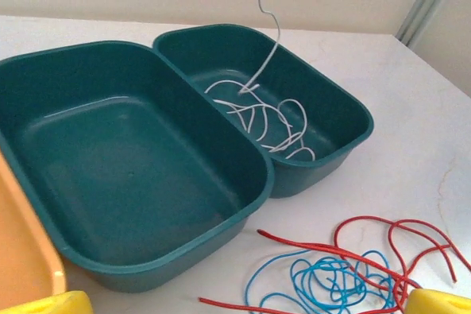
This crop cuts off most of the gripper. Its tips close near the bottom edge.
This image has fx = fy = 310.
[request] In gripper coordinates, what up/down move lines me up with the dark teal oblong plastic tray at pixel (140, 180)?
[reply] 4.7 cm down.
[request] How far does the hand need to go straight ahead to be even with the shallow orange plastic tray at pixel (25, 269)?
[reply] 10.4 cm.
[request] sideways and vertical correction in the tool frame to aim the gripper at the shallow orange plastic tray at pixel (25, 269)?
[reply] 15.7 cm to the left, then 7.5 cm down.
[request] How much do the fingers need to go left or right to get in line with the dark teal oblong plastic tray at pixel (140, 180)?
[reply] 9.9 cm to the left.
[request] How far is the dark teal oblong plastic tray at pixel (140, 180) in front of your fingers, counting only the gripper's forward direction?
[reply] 19.9 cm.
